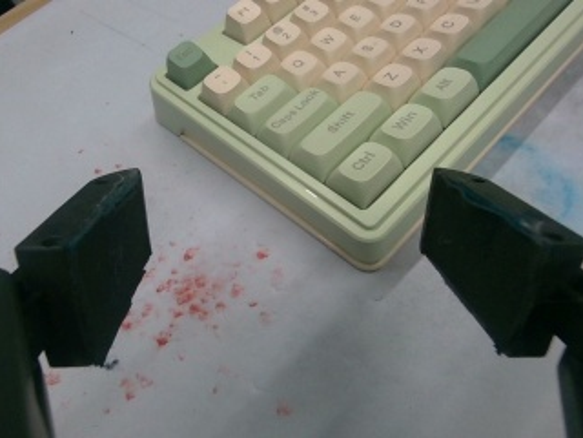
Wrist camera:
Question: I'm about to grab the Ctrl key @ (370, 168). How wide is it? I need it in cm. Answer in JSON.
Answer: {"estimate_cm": 2.2}

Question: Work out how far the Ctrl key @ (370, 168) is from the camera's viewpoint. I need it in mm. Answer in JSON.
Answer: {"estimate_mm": 135}

